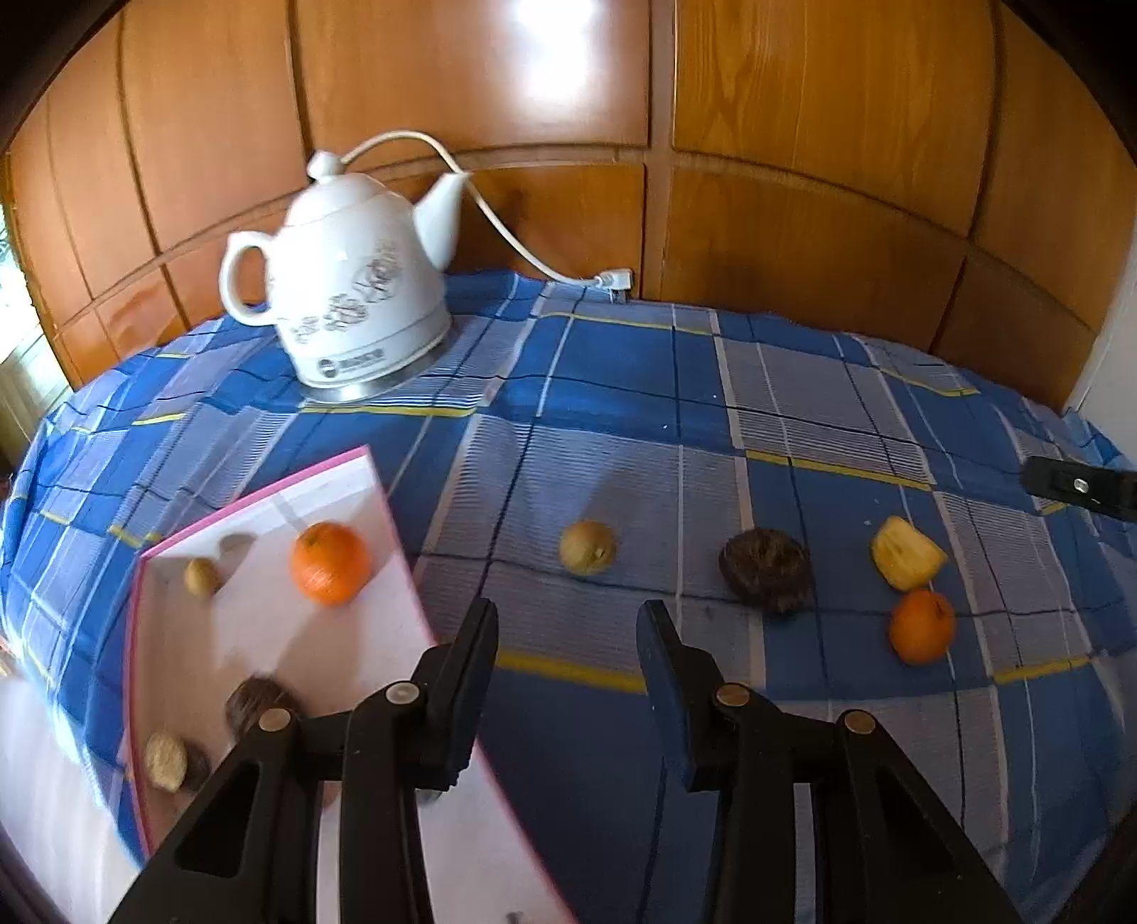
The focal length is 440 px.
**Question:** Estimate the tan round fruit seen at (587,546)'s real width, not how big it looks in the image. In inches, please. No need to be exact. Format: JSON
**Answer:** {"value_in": 1}

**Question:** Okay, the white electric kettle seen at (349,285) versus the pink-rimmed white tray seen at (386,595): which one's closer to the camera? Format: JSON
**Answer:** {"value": "pink-rimmed white tray"}

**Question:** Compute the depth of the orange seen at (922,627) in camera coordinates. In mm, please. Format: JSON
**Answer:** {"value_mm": 154}

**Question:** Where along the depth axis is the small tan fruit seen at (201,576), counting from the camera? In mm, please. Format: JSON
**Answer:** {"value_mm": 187}

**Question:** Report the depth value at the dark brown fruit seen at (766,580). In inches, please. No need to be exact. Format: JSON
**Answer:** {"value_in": 7}

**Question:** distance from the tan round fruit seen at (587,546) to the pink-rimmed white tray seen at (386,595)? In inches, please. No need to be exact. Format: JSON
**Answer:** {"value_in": 4}

